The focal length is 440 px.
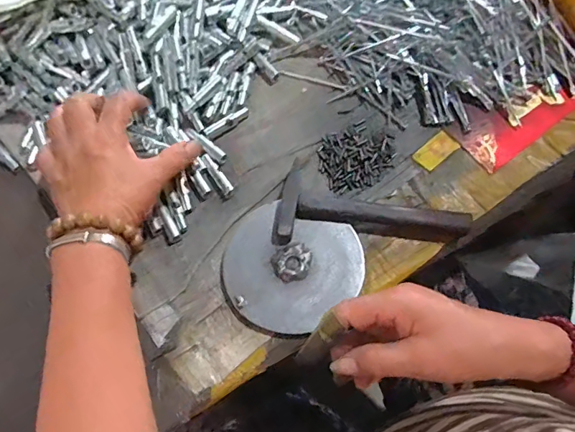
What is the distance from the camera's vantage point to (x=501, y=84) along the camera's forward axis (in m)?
0.474

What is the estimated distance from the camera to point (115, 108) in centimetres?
40.5

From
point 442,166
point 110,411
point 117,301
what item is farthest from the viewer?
point 442,166

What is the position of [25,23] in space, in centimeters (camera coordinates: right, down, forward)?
(-27.3, -19.7, 49.2)

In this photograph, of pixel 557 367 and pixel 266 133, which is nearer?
pixel 557 367

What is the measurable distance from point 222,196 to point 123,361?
0.610 ft

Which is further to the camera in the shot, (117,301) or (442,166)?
(442,166)

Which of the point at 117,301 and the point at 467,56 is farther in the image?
the point at 467,56

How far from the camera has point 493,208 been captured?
0.436 metres

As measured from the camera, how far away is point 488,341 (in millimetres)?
294

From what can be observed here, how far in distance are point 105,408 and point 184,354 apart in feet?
0.333

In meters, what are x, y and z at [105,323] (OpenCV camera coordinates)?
(-0.132, 0.079, 0.317)

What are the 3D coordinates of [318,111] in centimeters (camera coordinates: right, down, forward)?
(3.2, -10.6, 47.9)

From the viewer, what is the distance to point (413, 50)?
469 mm

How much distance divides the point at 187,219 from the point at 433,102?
0.918 feet

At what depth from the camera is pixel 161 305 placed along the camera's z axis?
1.333 ft

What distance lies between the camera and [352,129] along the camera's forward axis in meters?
0.464

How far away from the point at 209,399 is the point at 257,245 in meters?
0.144

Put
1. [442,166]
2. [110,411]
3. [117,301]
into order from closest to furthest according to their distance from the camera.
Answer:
[110,411] → [117,301] → [442,166]

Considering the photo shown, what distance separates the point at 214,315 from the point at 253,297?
0.133 feet

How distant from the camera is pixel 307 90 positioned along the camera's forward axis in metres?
0.487

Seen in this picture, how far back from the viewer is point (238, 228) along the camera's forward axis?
0.432 meters

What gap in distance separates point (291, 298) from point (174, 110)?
0.234m
